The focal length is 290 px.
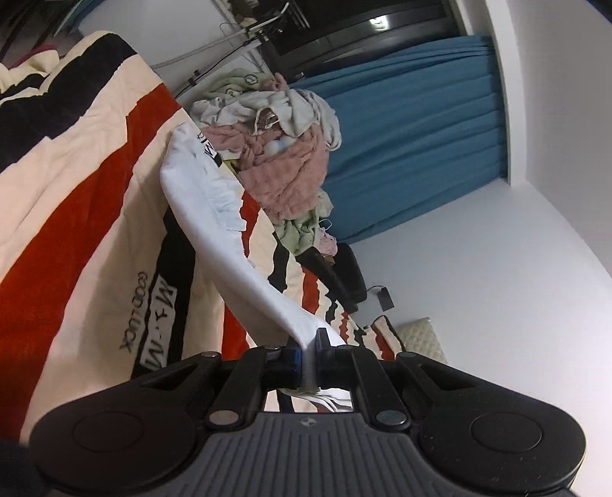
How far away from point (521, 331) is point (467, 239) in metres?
0.874

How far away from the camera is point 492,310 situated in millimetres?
1616

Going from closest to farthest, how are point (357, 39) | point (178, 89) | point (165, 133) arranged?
point (165, 133) < point (178, 89) < point (357, 39)

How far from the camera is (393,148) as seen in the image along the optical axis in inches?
75.21

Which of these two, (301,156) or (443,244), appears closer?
(301,156)

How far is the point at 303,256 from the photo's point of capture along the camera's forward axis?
1.619 meters

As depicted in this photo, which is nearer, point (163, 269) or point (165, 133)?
point (163, 269)

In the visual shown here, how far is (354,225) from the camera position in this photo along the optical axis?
2428 millimetres

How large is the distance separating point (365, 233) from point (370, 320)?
84.2 centimetres

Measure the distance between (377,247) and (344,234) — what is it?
0.313 metres

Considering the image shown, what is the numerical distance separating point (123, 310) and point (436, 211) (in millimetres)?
2506

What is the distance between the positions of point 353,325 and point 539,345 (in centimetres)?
125.8

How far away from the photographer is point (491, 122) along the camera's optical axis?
1.757m

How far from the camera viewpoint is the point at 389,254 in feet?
7.609

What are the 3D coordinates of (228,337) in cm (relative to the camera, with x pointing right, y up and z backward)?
(-15.2, -13.6, -52.4)

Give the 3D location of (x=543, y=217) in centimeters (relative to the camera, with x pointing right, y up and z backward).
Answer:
(194.5, 40.8, -172.9)

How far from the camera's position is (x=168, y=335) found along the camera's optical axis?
1.234 ft

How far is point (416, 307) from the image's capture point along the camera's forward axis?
191.7 cm

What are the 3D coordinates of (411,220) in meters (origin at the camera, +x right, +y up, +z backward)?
(0.925, 0.419, -2.418)

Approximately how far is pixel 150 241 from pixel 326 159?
1.274 m

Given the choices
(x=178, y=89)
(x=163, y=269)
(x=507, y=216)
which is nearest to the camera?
(x=163, y=269)

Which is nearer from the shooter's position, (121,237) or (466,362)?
(121,237)

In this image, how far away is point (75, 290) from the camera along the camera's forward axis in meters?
0.254
